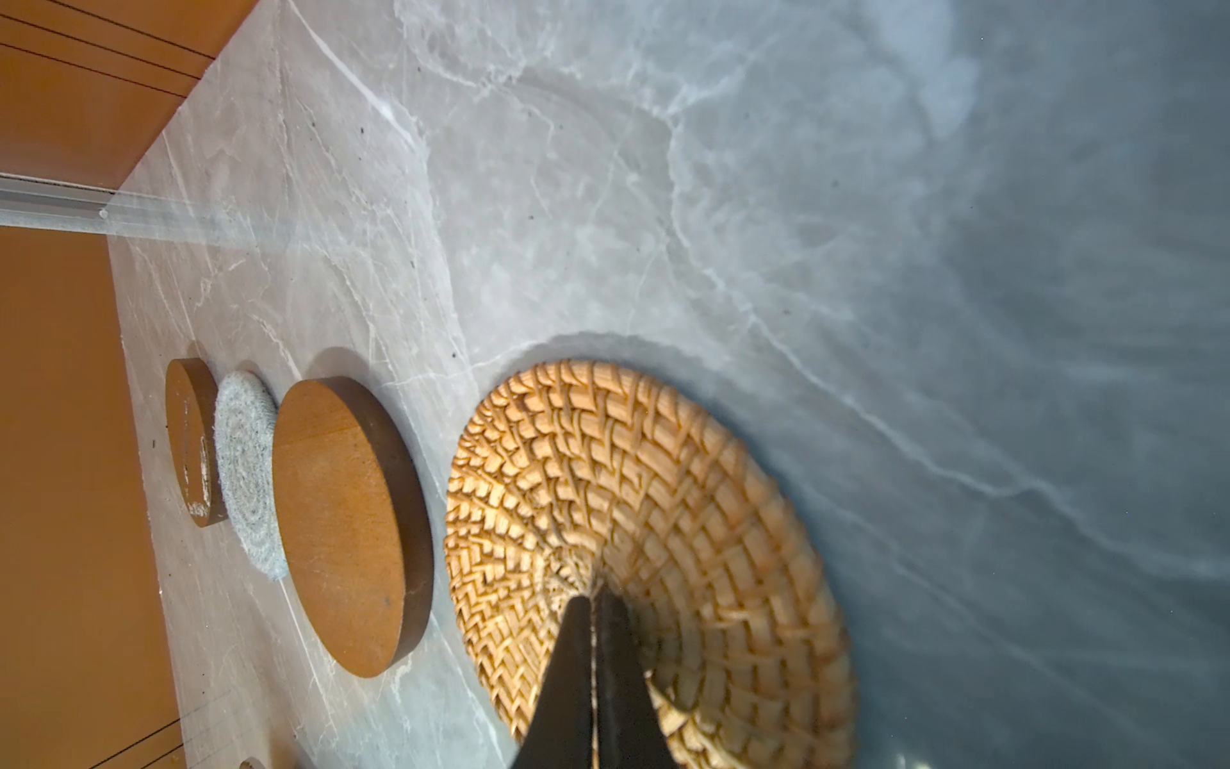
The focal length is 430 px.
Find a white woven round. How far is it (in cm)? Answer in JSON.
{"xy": [245, 412], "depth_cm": 22.8}
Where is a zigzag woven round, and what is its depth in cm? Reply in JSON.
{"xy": [604, 484], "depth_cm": 9.3}
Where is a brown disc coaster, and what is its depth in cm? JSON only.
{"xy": [348, 495], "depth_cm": 15.5}
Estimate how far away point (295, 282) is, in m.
0.190
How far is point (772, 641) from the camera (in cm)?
7.3
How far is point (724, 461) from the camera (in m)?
0.076
